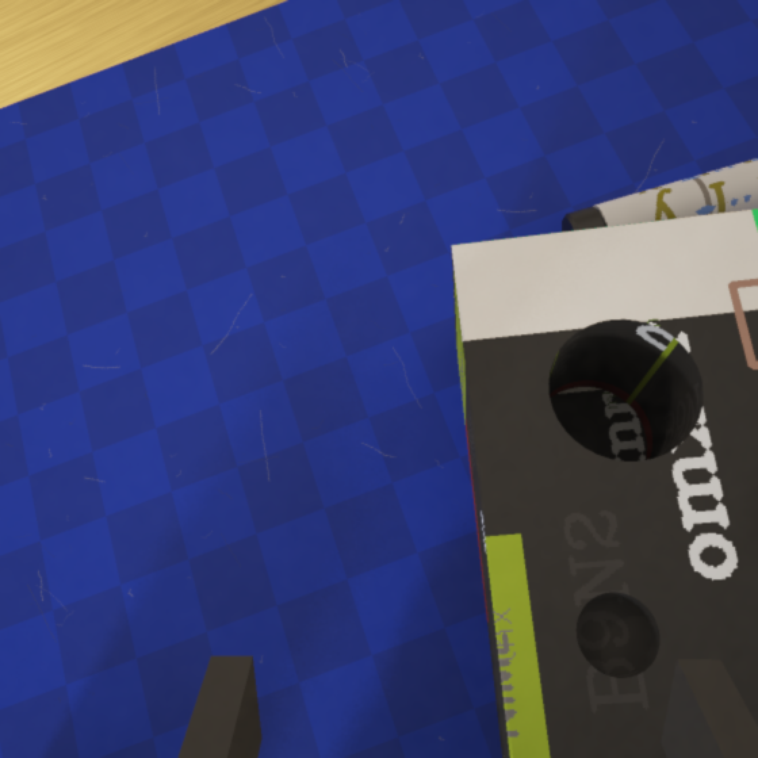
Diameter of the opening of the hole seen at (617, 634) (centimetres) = 1.6cm
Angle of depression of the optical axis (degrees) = 70 degrees
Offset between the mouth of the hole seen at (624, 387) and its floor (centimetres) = 5.1cm
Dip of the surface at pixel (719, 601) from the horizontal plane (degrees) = 0 degrees
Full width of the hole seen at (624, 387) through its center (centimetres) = 3.3cm
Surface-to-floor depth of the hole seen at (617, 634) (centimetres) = 0.7cm
